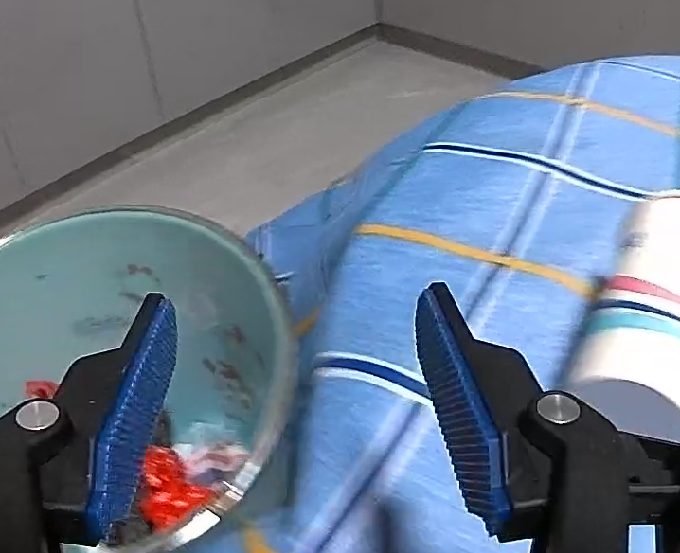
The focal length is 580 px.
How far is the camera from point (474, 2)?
1524mm

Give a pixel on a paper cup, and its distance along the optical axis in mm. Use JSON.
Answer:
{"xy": [668, 293], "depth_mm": 172}

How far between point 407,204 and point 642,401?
0.168 metres

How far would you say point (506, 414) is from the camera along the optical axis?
0.278 feet

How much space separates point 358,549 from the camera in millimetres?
168

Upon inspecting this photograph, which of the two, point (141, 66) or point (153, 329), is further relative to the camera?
point (141, 66)

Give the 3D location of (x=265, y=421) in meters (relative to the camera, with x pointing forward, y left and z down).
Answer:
(0.227, 0.028, 0.058)

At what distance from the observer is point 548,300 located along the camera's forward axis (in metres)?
0.241

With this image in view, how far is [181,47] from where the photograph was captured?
4.330ft

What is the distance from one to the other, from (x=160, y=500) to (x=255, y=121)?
1.319 m

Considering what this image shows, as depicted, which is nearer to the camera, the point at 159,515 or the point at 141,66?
the point at 159,515

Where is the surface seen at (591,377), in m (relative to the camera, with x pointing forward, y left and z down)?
(0.168, -0.077, 0.034)

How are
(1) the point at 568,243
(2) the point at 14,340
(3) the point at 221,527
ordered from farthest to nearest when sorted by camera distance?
1. (2) the point at 14,340
2. (1) the point at 568,243
3. (3) the point at 221,527

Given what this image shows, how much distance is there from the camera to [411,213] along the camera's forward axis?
0.951ft

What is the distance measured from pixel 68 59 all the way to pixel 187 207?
43.2cm

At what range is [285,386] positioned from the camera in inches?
9.41

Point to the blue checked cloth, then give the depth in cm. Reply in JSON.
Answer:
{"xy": [432, 516], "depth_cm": 17.5}

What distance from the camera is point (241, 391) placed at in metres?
0.397

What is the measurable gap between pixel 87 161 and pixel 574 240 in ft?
4.188
